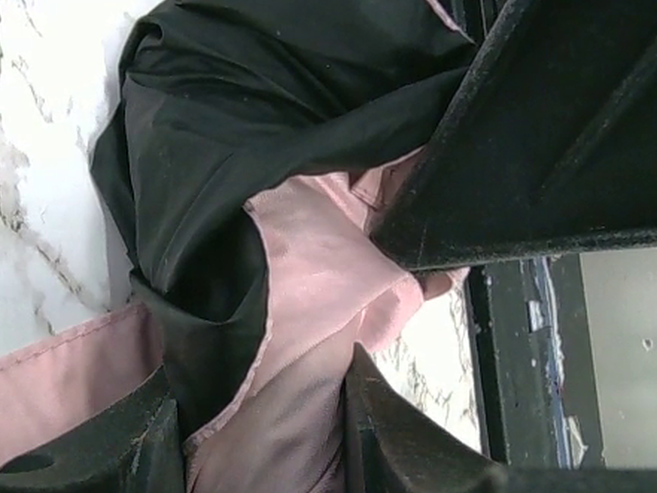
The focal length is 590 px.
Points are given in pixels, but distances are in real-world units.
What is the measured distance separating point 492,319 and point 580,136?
19.5 centimetres

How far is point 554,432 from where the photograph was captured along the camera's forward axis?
1.042 ft

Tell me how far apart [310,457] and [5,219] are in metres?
0.081

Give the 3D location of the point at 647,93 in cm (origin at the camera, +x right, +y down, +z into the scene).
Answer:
(5.1, -2.4, 9.7)

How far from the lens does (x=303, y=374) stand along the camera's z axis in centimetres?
10.9

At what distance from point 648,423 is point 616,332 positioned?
3.66 inches

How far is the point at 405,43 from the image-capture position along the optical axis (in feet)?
0.387

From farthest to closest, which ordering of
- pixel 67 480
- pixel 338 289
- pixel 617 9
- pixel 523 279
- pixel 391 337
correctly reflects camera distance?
1. pixel 523 279
2. pixel 391 337
3. pixel 338 289
4. pixel 617 9
5. pixel 67 480

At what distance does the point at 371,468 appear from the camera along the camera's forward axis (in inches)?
3.05

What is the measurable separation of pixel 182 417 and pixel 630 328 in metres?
0.421

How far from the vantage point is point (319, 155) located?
0.359 ft

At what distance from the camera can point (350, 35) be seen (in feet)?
0.384

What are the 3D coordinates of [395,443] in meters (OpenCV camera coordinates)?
(0.010, 0.028, 0.082)

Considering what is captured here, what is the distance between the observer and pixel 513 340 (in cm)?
30.0

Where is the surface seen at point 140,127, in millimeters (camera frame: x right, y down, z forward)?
(-39, -24, 120)

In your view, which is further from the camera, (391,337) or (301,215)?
(391,337)

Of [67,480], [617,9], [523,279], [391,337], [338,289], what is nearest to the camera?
[67,480]

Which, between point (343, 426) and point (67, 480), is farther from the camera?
point (343, 426)

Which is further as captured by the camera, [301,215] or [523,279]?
[523,279]

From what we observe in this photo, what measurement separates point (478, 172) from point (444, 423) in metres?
0.155

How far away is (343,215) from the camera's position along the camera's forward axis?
120mm

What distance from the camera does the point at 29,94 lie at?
130mm

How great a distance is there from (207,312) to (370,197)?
0.043 m
